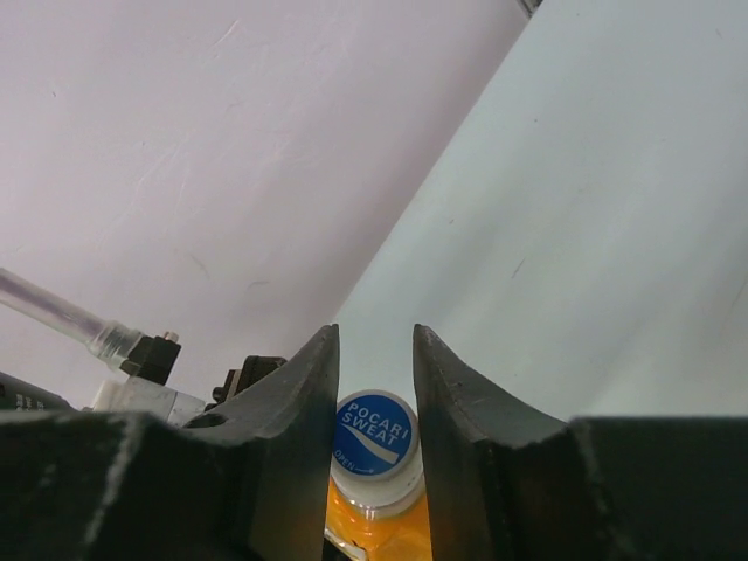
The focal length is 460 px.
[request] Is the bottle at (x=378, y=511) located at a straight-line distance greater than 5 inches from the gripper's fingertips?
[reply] no
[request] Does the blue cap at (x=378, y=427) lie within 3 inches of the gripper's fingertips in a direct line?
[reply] yes
